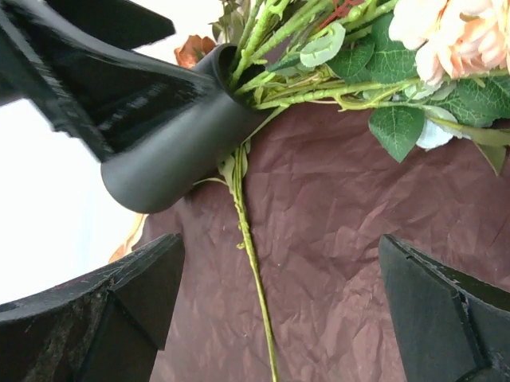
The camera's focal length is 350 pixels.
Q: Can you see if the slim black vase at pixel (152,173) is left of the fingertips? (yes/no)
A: Yes.
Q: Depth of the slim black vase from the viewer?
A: 33.1 centimetres.
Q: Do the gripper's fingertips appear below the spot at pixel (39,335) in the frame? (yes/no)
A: No.
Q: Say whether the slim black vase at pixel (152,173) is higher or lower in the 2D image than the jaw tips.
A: Higher.
